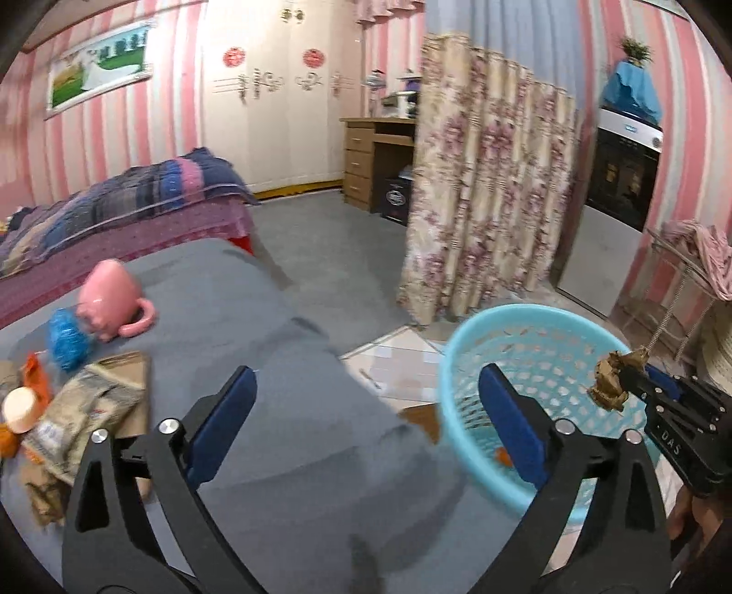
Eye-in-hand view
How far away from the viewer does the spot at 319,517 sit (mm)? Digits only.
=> 124
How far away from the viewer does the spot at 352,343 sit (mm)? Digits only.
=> 948
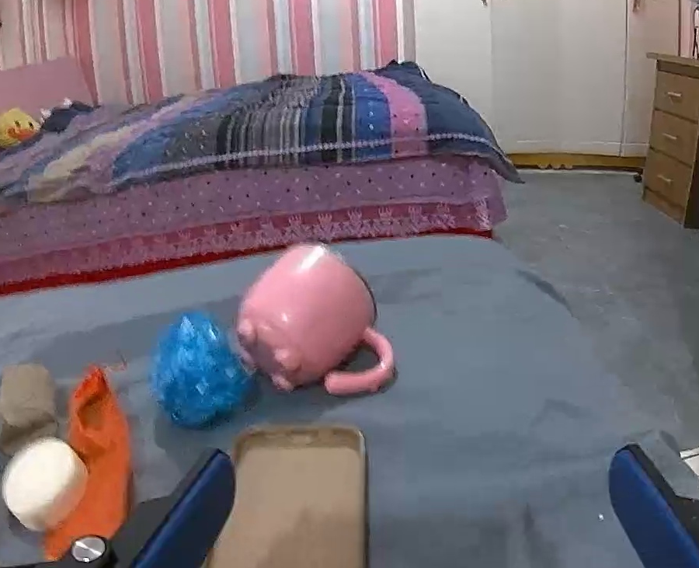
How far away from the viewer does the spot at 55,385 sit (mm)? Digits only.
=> 313
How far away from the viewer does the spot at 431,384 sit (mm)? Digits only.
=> 286
